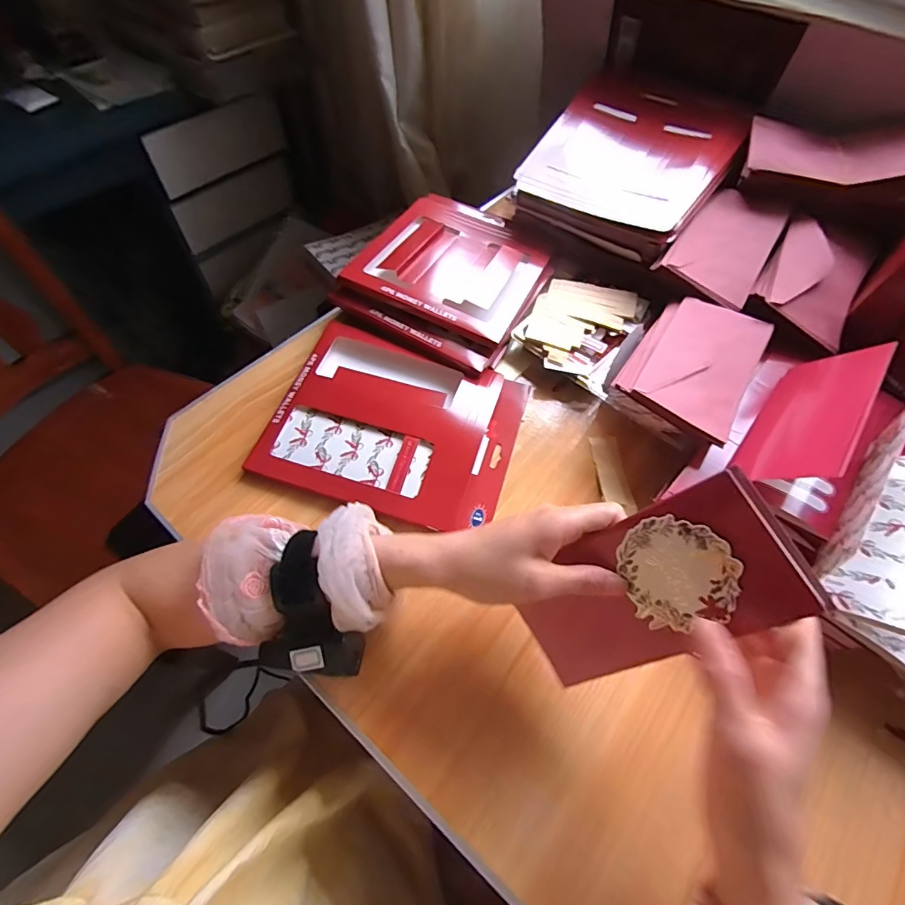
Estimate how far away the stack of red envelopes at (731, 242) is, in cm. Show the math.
Edges: (776, 205), (721, 306)
Real size ≈ 13.0 cm
Size in pixels = √((776 − 721)² + (306 − 205)²) = 115 px
Focal length ≈ 470 px
Depth = focal length × real size ÷ size in pixels = 470 × 13.0 ÷ 115 = 53.1 cm
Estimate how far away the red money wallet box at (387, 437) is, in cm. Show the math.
Edges: (280, 402), (506, 477)
Real size ≈ 23.7 cm
Size in pixels = √((506 − 280)² + (477 − 402)²) = 238 px
Depth = focal length × real size ÷ size in pixels = 470 × 23.7 ÷ 238 = 46.8 cm
